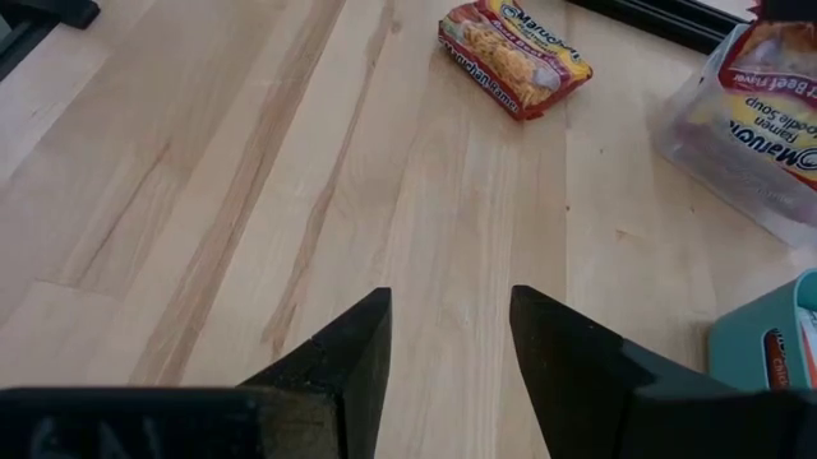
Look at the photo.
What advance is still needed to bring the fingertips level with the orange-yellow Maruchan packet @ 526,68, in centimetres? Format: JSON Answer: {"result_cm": 28.4}
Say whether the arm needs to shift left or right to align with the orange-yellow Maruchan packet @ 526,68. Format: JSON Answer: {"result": "right"}
